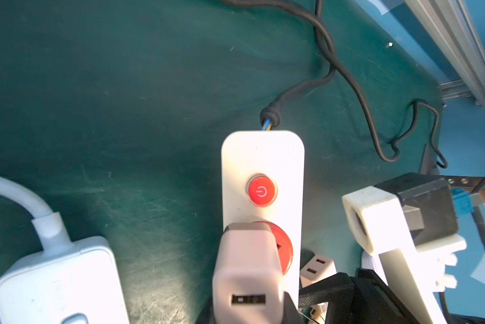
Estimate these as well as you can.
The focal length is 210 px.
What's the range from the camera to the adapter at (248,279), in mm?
about 67 mm
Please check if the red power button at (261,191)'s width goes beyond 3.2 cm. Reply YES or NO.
NO
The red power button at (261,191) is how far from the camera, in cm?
about 10.4 cm
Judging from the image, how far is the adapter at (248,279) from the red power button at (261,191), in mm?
about 45 mm
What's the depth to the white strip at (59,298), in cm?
about 9.8 cm
